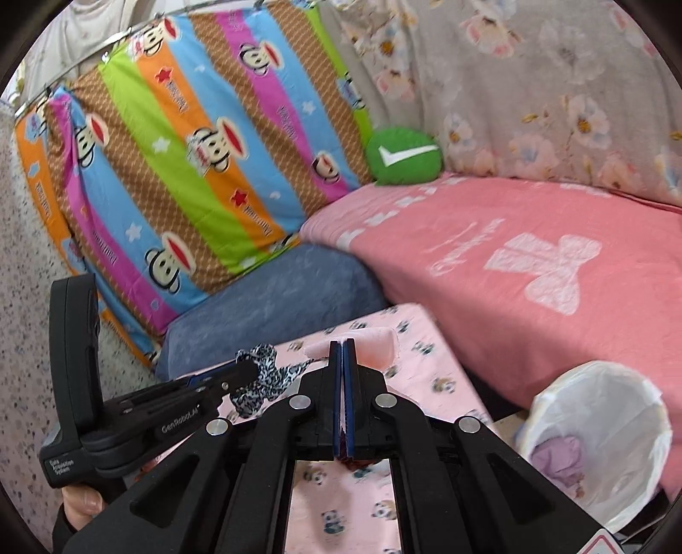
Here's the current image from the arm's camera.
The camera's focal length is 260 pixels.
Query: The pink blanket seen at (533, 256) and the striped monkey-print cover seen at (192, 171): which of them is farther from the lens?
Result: The striped monkey-print cover is deeper.
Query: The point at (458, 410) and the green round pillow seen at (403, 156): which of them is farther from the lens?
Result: The green round pillow seen at (403, 156) is deeper.
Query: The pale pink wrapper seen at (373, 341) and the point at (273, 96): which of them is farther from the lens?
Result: The point at (273, 96) is deeper.
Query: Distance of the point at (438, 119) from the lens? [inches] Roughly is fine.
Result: 36 in from the camera.
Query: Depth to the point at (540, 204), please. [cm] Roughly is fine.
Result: Roughly 58 cm.
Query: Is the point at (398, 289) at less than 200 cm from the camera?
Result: yes
